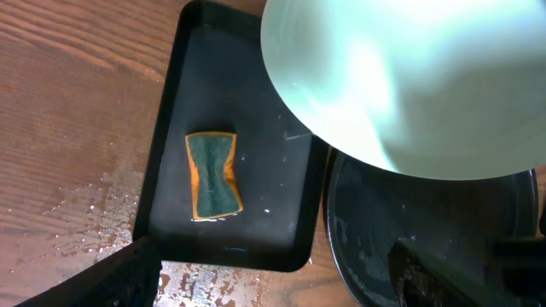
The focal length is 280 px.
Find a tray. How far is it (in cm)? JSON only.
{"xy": [220, 97], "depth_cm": 32.7}
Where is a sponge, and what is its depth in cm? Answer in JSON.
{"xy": [217, 203], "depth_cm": 30.0}
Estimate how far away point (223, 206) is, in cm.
30.1
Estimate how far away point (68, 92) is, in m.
0.29
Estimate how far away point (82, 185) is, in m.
0.29
